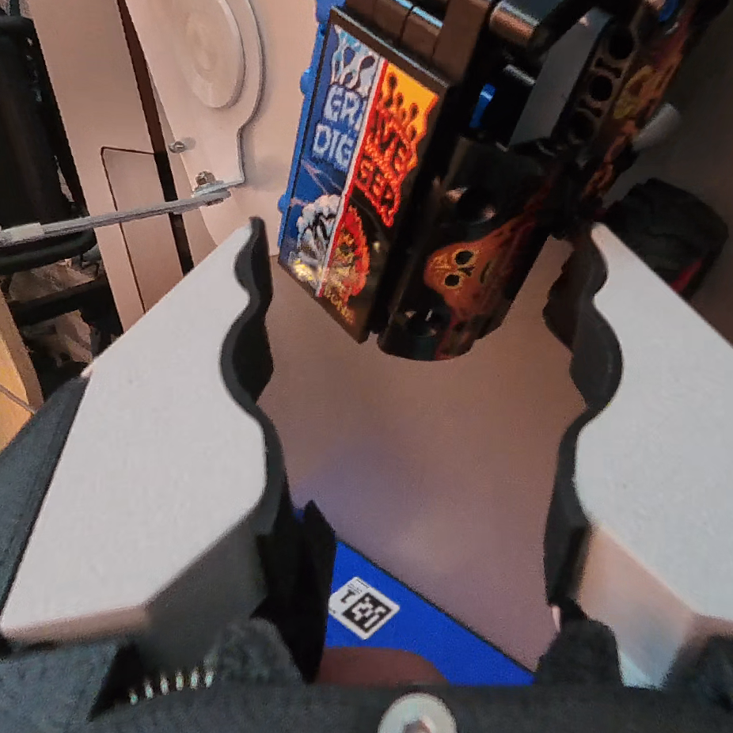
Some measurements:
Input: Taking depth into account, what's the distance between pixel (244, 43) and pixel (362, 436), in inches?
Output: 8.8 in
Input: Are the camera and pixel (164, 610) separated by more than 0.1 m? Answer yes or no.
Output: no
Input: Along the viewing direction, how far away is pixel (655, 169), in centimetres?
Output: 18.7 cm
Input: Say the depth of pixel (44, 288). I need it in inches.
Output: 119.0 in
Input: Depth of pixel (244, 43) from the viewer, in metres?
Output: 0.301 m
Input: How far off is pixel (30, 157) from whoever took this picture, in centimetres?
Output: 131.7 cm
